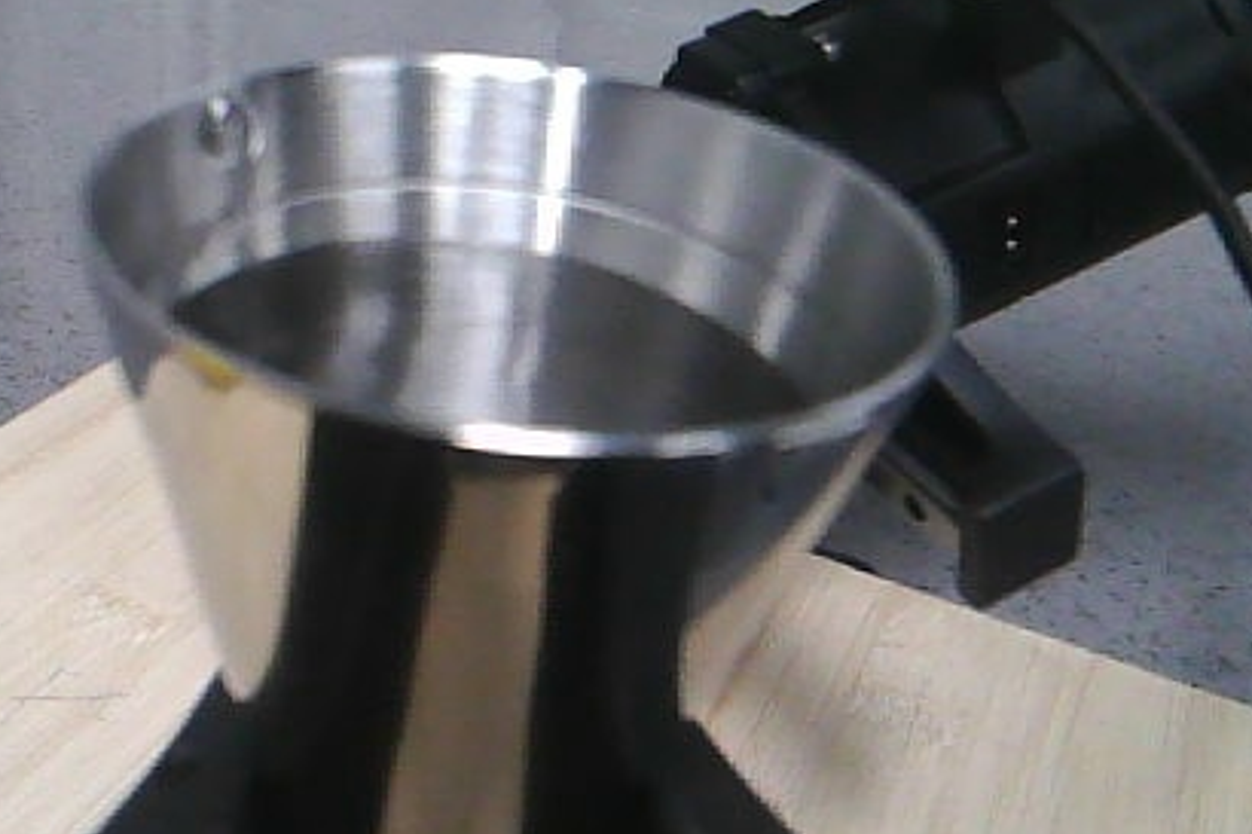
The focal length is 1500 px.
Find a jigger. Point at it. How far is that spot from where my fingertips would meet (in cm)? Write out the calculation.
Where the fingertips would meet: at (436, 769), depth ≈ 11.6 cm
Jigger: at (511, 355), depth ≈ 9.7 cm
Ahead = object depth - fingertip depth = 9.7 - 11.6 = -1.9 cm
Right of the fingertips ≈ 0.5 cm
Down from the fingertips ≈ -3.2 cm
Distance = sqrt(ahead^2 + right^2 + down^2) = sqrt((-1.9)^2 + 0.5^2 + (-3.2)^2) = 3.8 cm
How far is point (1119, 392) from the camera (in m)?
0.462
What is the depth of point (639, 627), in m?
0.071
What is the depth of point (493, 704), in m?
0.073
